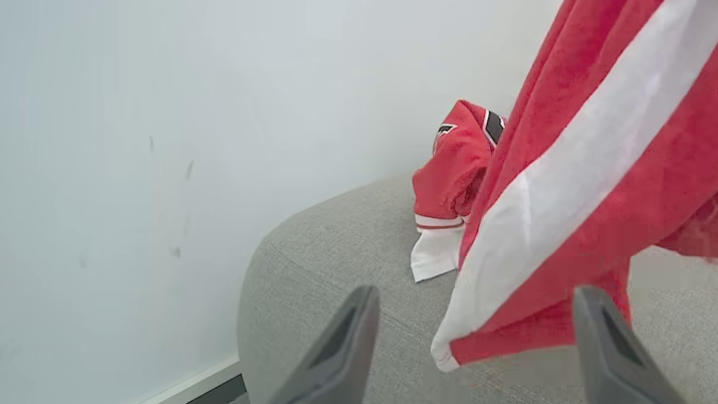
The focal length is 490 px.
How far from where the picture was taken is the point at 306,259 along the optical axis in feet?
1.57

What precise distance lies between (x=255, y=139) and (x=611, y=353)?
599 millimetres

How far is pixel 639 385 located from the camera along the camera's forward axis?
0.07 meters

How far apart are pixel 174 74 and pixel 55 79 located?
0.10m

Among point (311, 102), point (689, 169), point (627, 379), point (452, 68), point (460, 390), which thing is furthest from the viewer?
point (452, 68)

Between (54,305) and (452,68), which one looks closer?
(54,305)

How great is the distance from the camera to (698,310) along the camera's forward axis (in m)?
0.35

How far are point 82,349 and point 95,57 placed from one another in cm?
29.8

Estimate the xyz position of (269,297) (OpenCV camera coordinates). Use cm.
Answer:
(-8.4, 9.3, 49.1)

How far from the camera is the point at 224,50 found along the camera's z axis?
59.4 centimetres

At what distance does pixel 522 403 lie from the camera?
0.32 metres

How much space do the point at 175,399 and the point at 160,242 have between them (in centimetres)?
21.1

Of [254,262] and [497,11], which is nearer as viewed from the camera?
[254,262]

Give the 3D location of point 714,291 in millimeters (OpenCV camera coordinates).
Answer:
(319, 76, 376)

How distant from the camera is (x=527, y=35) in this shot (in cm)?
97.8

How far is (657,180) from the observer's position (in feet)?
0.51

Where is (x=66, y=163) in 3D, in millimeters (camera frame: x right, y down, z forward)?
(-264, -32, 521)

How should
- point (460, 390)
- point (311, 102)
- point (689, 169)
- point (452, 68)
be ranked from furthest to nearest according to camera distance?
point (452, 68) → point (311, 102) → point (460, 390) → point (689, 169)

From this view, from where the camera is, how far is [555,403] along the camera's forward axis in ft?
1.02

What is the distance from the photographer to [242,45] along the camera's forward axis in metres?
0.61

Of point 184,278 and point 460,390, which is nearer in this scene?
point 460,390

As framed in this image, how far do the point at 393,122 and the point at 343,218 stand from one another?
325 mm

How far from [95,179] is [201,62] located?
15.9 centimetres
